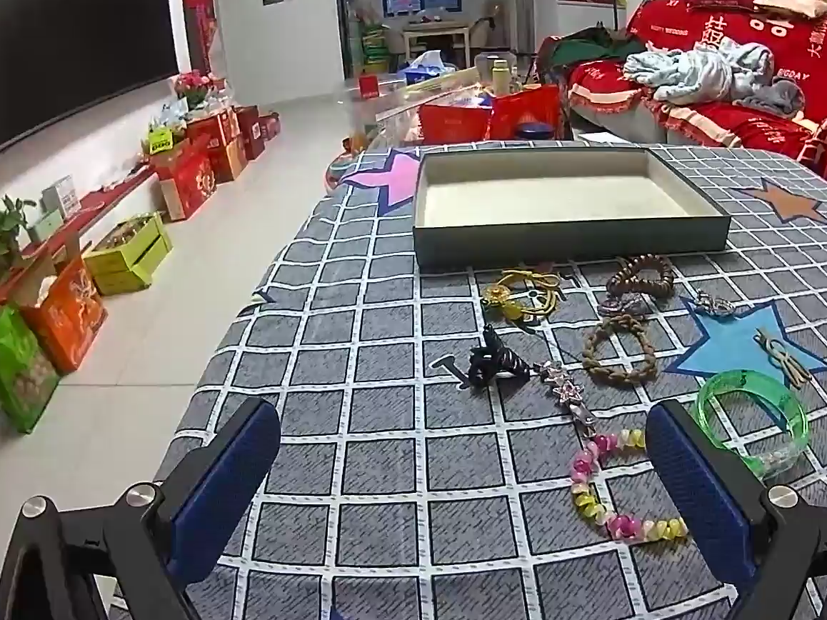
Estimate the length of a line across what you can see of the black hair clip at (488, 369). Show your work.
Actual size ≈ 3.0 cm
Endpoints: (473, 384), (510, 349)
Size in pixels = √((510 - 473)² + (384 - 349)²) = 51 px
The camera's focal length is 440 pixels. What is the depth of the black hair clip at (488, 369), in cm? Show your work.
Distance = focal length · actual size / size in pixels = 440 · 3.0 / 51 = 25.9 cm
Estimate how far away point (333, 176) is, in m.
1.143
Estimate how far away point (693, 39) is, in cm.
206.9
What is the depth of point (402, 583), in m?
0.153
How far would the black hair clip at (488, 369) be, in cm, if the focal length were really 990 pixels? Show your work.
Distance = focal length · actual size / size in pixels = 990 · 3.0 / 51 = 58.2 cm
